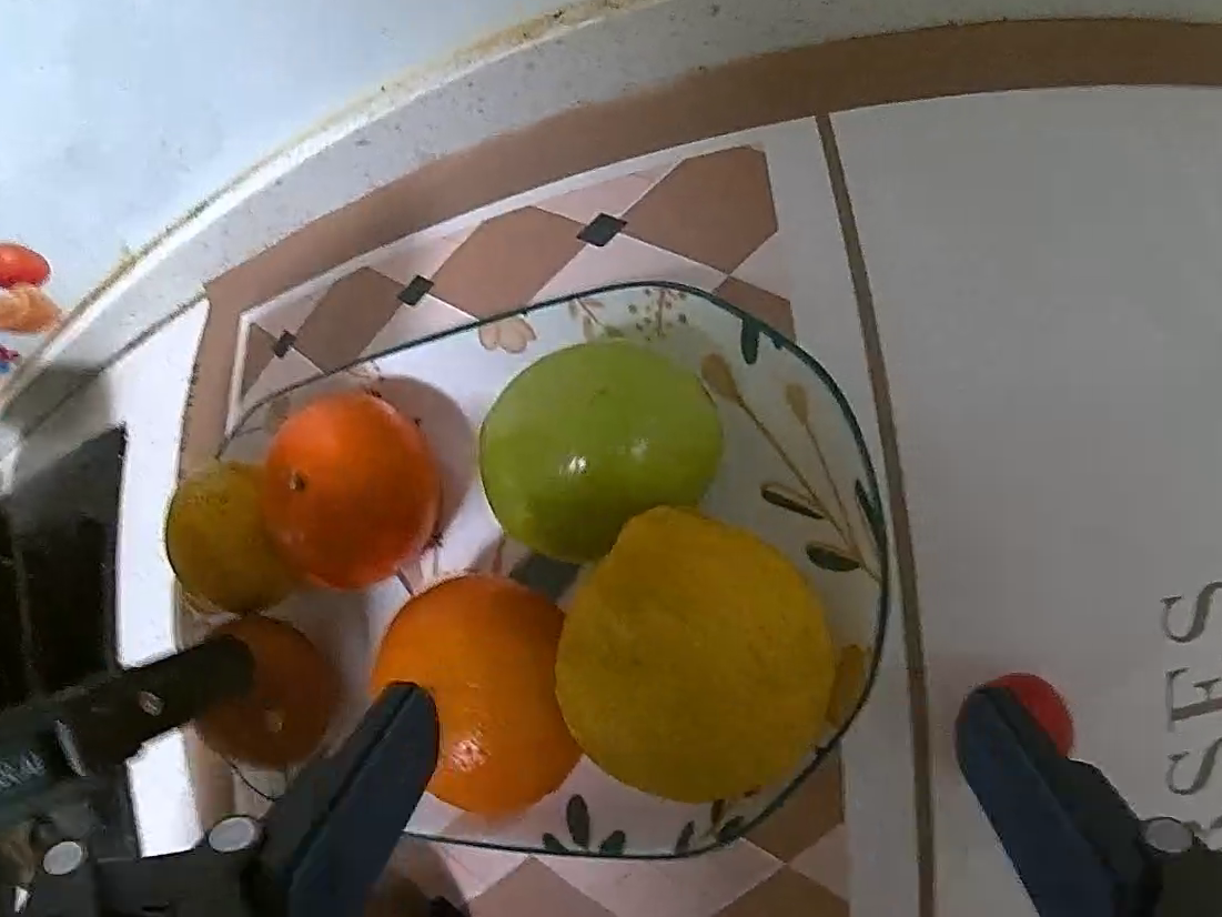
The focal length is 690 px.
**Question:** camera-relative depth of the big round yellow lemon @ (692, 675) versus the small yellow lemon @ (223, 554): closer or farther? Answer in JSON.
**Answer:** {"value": "closer"}

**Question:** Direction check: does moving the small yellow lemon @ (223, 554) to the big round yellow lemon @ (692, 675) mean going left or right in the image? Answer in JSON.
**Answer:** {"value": "right"}

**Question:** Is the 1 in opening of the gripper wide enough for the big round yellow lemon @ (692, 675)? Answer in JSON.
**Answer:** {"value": false}

